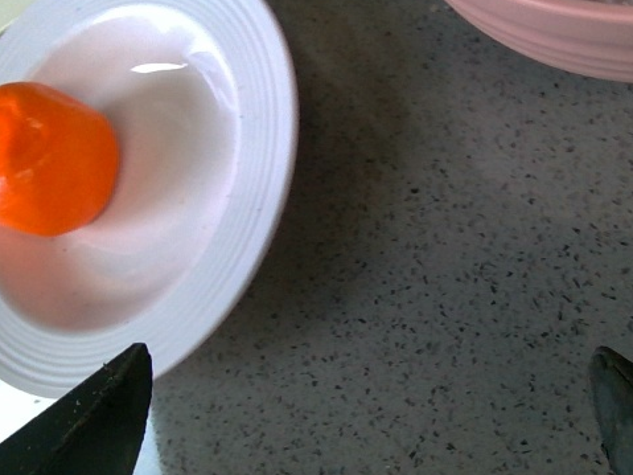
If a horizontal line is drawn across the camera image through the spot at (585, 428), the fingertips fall above it.
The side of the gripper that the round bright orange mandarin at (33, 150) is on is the left.
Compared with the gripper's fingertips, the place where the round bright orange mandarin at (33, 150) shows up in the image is higher.
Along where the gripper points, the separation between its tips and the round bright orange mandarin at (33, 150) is 14.5 centimetres.
